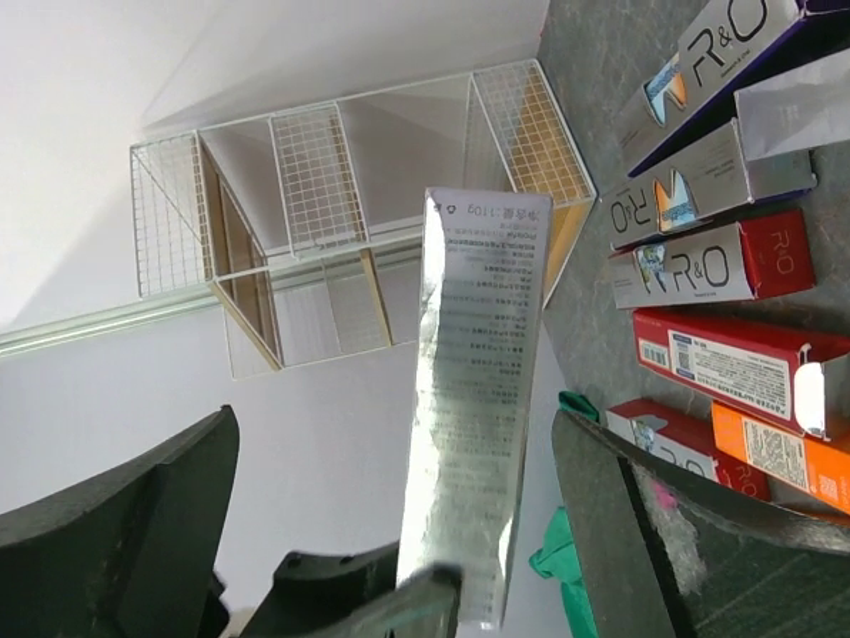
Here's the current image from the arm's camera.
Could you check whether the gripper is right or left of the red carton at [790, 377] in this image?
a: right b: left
b
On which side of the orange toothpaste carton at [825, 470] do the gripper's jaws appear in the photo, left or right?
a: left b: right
a
